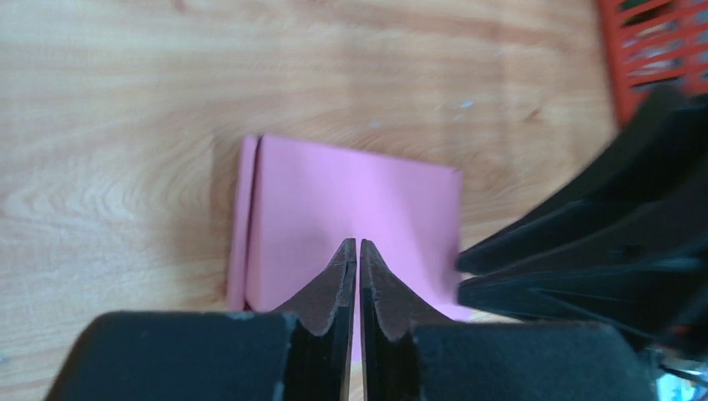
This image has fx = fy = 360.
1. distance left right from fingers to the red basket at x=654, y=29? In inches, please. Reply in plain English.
The off-center distance of the red basket at x=654, y=29 from the gripper centerline is 9.8 inches right.
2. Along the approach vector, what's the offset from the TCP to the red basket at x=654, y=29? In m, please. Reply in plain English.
Projected onto the approach axis, the distance from the fingertips to the red basket at x=654, y=29 comes to 0.225 metres.
